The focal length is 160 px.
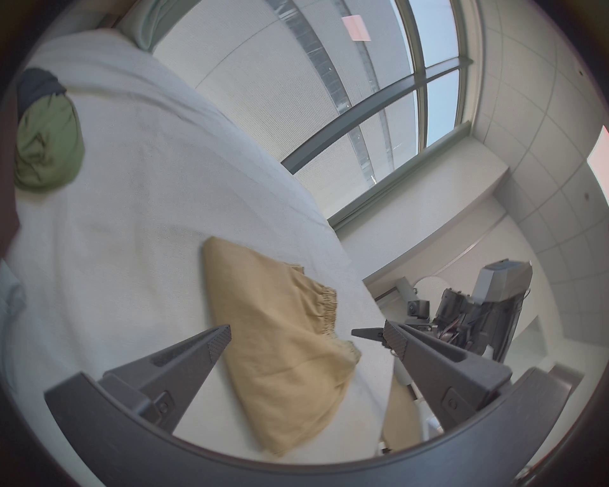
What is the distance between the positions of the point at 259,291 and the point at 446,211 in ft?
7.49

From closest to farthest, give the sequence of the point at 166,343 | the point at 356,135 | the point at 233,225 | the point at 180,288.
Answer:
1. the point at 166,343
2. the point at 180,288
3. the point at 233,225
4. the point at 356,135

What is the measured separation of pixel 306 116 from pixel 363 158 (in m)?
0.80

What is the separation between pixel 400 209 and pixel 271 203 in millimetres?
1863

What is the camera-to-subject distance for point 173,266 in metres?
0.15

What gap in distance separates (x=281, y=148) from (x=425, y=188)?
1763 mm

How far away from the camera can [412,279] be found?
215.8cm

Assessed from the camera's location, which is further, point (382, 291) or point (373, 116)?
point (382, 291)

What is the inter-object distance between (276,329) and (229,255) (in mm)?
102

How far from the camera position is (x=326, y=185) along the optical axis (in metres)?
1.71

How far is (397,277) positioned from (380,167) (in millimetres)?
1556

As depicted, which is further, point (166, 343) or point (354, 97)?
point (354, 97)

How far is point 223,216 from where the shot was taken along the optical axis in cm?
26.9

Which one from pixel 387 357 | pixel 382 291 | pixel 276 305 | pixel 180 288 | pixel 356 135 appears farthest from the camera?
pixel 382 291

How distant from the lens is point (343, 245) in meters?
2.08

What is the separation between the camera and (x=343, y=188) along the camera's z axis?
184.9 centimetres

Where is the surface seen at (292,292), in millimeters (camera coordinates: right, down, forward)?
(-18, 73, 240)

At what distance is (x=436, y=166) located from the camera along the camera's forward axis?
1.65 meters

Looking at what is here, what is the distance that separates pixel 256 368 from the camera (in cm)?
12.3

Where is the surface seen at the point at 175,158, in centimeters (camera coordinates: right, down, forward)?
(-23.0, -15.3, 22.8)

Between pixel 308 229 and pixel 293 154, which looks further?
pixel 293 154

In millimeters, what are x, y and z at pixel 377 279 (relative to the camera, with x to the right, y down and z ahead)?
(990, 485, 2093)

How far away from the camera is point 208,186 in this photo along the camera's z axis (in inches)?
10.90
